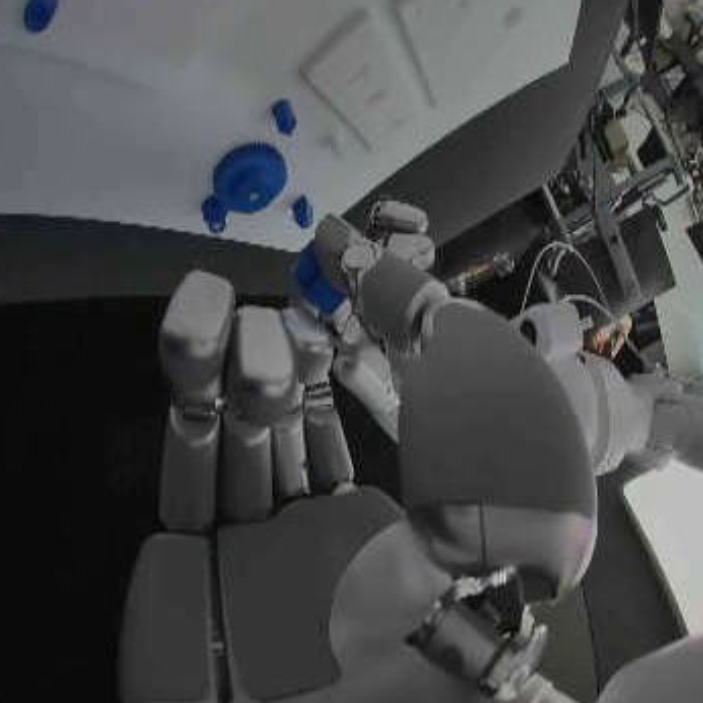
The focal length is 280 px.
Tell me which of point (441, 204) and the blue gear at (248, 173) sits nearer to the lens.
the blue gear at (248, 173)
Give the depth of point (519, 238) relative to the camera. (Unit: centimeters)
127.3 cm
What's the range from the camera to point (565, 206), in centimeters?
114.1 cm
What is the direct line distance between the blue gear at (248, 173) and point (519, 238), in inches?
60.0 in
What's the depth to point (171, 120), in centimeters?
12.3 cm
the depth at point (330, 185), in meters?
0.265 m
